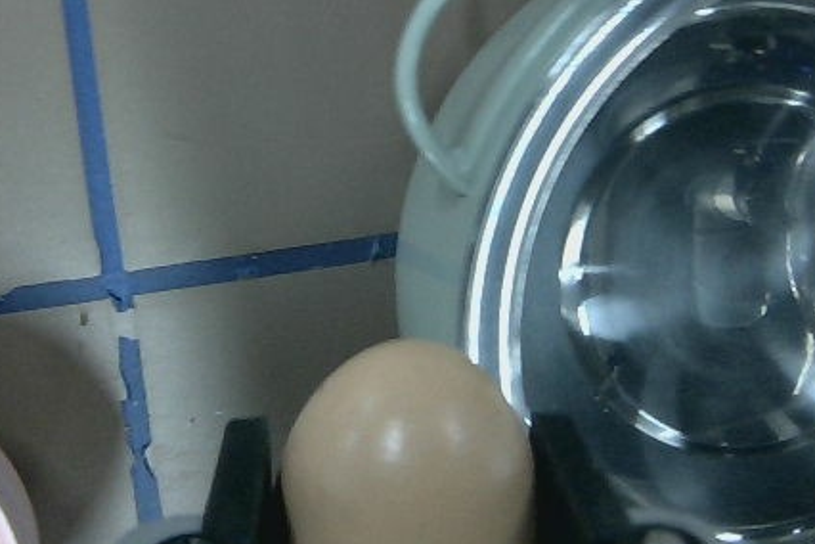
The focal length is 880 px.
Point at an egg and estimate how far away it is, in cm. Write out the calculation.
Position in the image: (406, 466)
Edges: (282, 475), (530, 475)
Apparent size = 530 − 282 = 248 px
Actual size ≈ 4.0 cm
Distance from the camera = focal length × actual size ÷ apparent size = 880 × 4.0 ÷ 248 = 14.2 cm
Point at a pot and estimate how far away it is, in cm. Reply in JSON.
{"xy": [670, 219], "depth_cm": 32.0}
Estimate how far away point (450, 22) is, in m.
0.353
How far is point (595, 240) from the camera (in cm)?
31.9
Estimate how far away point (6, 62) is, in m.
0.352
